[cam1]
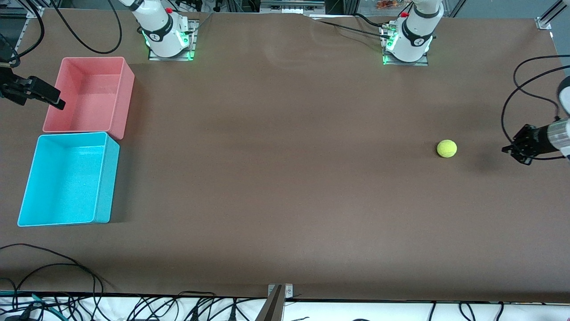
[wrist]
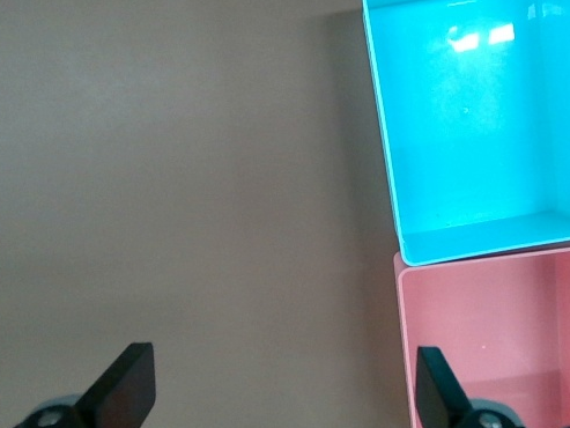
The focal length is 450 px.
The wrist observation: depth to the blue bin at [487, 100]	22.2 in
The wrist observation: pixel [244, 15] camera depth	22.4 in
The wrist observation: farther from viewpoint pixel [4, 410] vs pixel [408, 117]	pixel [4, 410]
